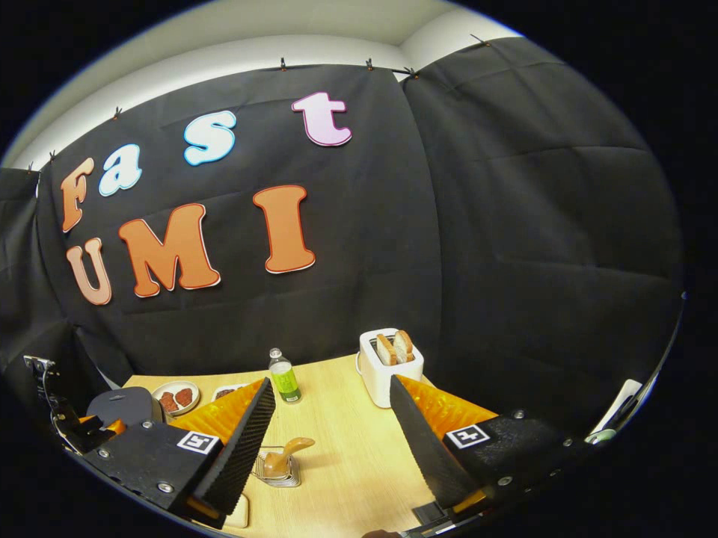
The point at [258, 334] is at a depth of 78.9 cm.
The distance of the point at [381, 297] from the point at [336, 148] is about 64.7 cm.
The point at [207, 353] is at a depth of 73.5 cm.
From the look of it, the point at [349, 427] is 47.5 cm from the camera.
